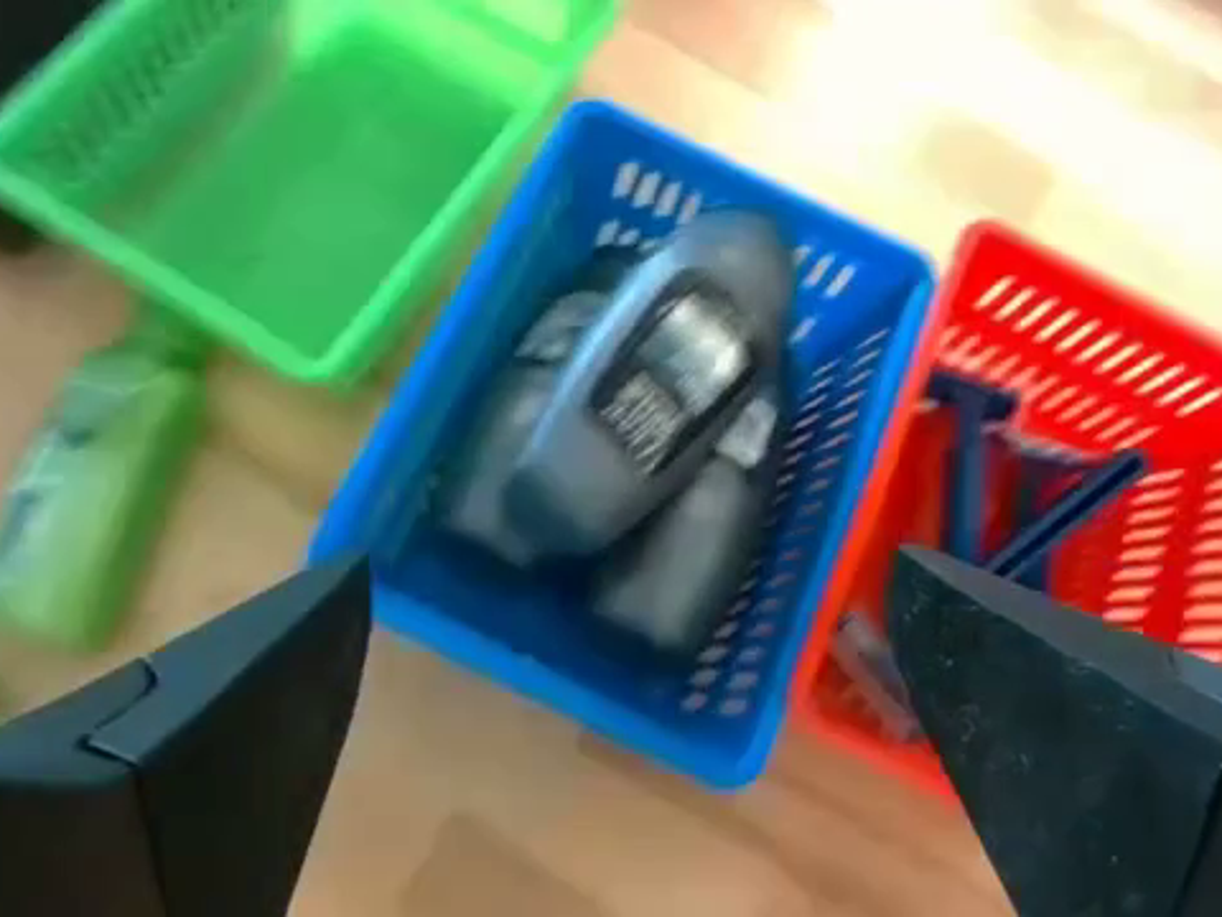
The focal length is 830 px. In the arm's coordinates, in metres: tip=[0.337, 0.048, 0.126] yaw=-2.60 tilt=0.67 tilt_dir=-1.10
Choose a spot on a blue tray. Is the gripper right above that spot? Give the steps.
Blue tray: at (520, 599)
Going straight down, the gripper lands at: (587, 661)
Error right in the picture ≈ -0.017 m
Error up in the picture ≈ 0.016 m
Picture right, in the arm's axes = (cos(yaw), sin(yaw)) = (cos(-2.60), sin(-2.60)) = (-0.857, -0.516)
Picture up, in the arm's axes = (-sin(yaw), cos(yaw)) = (0.516, -0.857)
Move = error right × picture right + error up × picture up = -0.017 × (-0.857, -0.516) + 0.016 × (0.516, -0.857) = (0.023, -0.005) m
Goal = tip + move = (0.337, 0.048) + (0.023, -0.005) = (0.360, 0.043) m
Length of the move = √(0.023² + (-0.005)²) = 0.024 m
Lined up (within 0.02 m)? 0.024 ≥ 0.02, so no
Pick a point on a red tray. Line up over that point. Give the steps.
Red tray: at (1185, 406)
Going straight down, the gripper lands at: (587, 661)
Error right in the picture ≈ 0.179 m
Error up in the picture ≈ 0.074 m
Picture right, in the arm's axes = (cos(yaw), sin(yaw)) = (cos(-2.60), sin(-2.60)) = (-0.857, -0.516)
Picture up, in the arm's axes = (-sin(yaw), cos(yaw)) = (0.516, -0.857)
Move = error right × picture right + error up × picture up = 0.179 × (-0.857, -0.516) + 0.074 × (0.516, -0.857) = (-0.115, -0.156) m
Goal = tip + move = (0.337, 0.048) + (-0.115, -0.156) = (0.222, -0.108) m
Length of the move = √((-0.115)² + (-0.156)²) = 0.194 m
Lined up before the move (within 0.02 m)? 0.194 ≥ 0.02, so no
